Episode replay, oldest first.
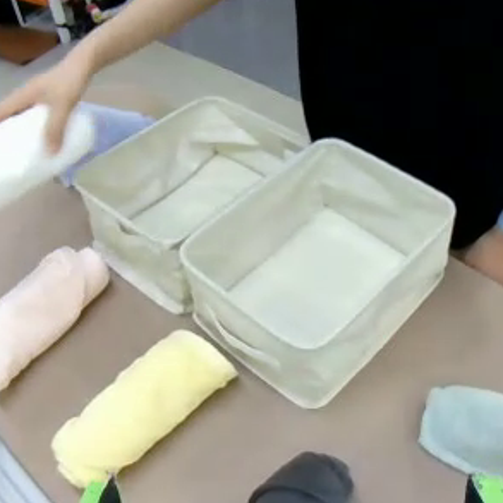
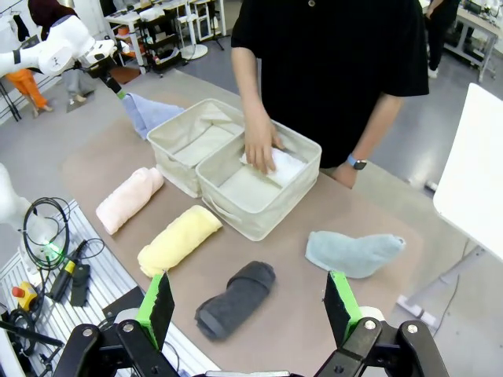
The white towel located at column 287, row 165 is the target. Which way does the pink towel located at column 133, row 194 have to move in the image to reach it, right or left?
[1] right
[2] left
[1]
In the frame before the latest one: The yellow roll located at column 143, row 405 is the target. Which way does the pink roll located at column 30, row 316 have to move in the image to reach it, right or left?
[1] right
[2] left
[1]
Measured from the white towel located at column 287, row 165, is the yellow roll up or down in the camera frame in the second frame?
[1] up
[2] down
[2]
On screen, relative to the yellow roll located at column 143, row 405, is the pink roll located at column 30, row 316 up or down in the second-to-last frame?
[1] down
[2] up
[2]
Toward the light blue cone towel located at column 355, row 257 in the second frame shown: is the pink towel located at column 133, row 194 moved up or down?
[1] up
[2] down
[2]
